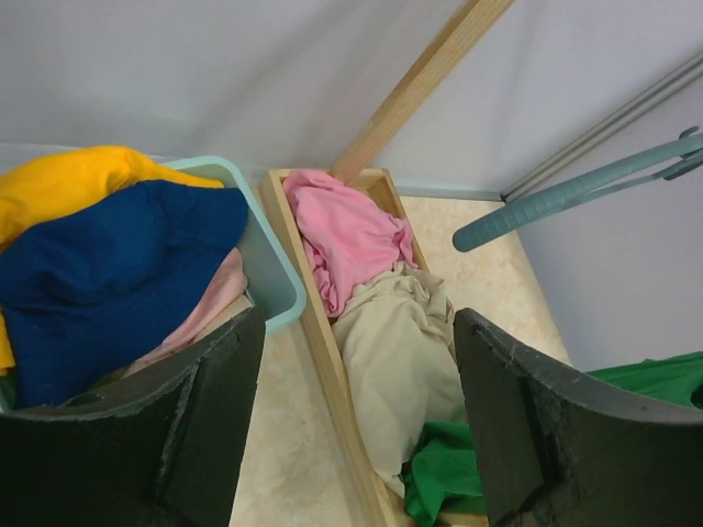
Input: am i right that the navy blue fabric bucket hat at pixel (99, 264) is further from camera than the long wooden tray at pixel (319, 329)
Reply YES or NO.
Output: NO
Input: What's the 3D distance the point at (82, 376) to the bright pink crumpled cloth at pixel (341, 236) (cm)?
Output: 37.3 cm
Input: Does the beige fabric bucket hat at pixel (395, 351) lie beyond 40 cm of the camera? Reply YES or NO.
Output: YES
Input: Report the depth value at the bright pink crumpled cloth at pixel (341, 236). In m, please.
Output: 0.651 m
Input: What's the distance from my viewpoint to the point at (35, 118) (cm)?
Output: 49.8 cm
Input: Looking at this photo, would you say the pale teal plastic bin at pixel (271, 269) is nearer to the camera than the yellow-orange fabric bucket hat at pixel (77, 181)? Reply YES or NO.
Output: NO
